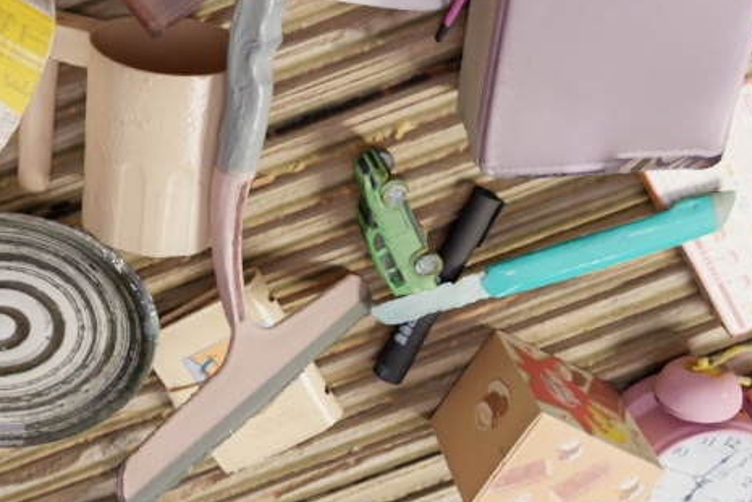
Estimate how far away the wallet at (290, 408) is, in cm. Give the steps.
Endpoints: (199, 308), (284, 452)
True size: about 9.9 cm
Size in the image = sqrt((284 - 199)^2 + (452 - 308)^2) = 167 px
Focal length: about 1480 px
Depth = focal length * true size / size in the image = 1480 * 9.9 / 167 = 87.7 cm
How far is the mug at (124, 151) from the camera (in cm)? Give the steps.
Endpoints: (127, 18), (127, 255)
True size: about 12.4 cm
Size in the image = 255 - 18 = 237 px
Depth = focal length * true size / size in the image = 1480 * 12.4 / 237 = 77.4 cm
